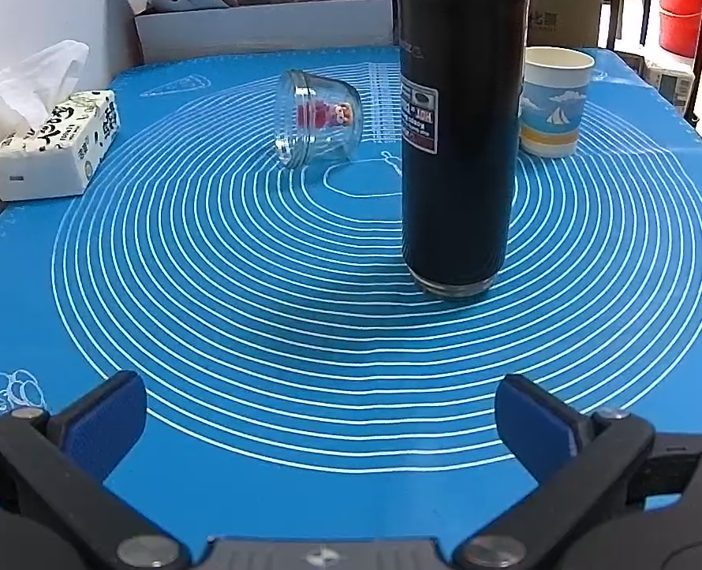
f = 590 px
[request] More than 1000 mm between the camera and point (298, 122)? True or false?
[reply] False
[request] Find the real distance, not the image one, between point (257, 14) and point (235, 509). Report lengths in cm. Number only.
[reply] 66.4
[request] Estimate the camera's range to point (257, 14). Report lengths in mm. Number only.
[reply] 726
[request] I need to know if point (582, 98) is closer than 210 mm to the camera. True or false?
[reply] False
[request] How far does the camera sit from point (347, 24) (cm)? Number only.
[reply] 72.7
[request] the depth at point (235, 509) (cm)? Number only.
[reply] 26.1
